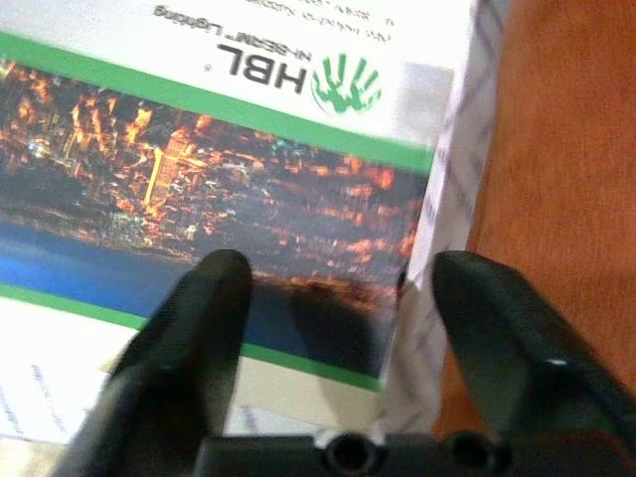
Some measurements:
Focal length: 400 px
Work out how far point (219,74) is from the camera's viewpoint. [cm]
=> 13.0
Checking: how far is point (75,64) from my camera right now (cm)?
=> 12.8
Let me check the distance from point (327,163) to point (219,74). [cm]
=> 4.6
